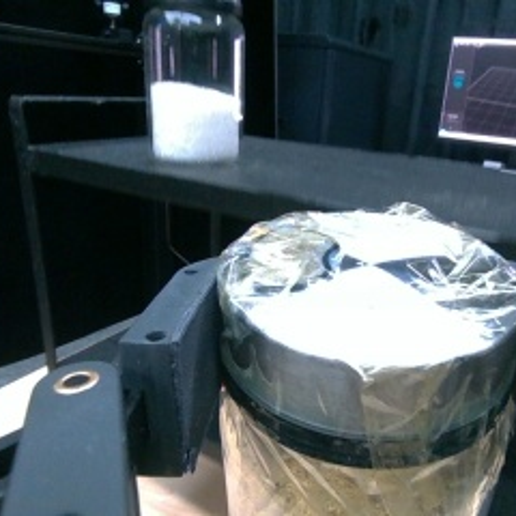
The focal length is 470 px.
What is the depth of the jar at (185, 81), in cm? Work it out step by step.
Physical span ≈ 5.5 cm
Edges: (147, 81), (241, 81)
Apparent span = 241 - 147 = 94 px
Distance = focal length × physical span / apparent span = 470 × 5.5 / 94 = 27.5 cm
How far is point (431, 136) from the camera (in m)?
2.184
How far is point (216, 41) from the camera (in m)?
0.264
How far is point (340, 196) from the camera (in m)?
0.230
